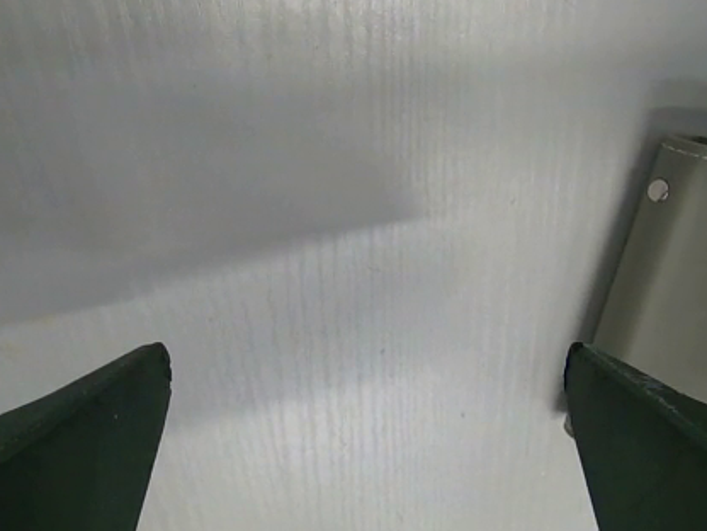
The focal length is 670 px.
### Which lies at a shorter distance from the camera: the spot at pixel x=165, y=184 or the spot at pixel x=692, y=119?
The spot at pixel x=165, y=184.

### depth from camera for the spot at pixel x=486, y=337
No need to be exact.
0.21 m.

### Distance, the spot at pixel x=347, y=399 to the spot at pixel x=580, y=482? No need to be exact.
0.11 m.

### Find the distance between the spot at pixel x=580, y=482 and the camera. No need to be exact.
0.25 m.

### Is the camera closer to the spot at pixel x=347, y=399 than to the spot at pixel x=235, y=165? Write 1 for yes and 0 for no.
0

### From the spot at pixel x=235, y=165, how far is the spot at pixel x=692, y=119? No need to be exact.
0.13 m.

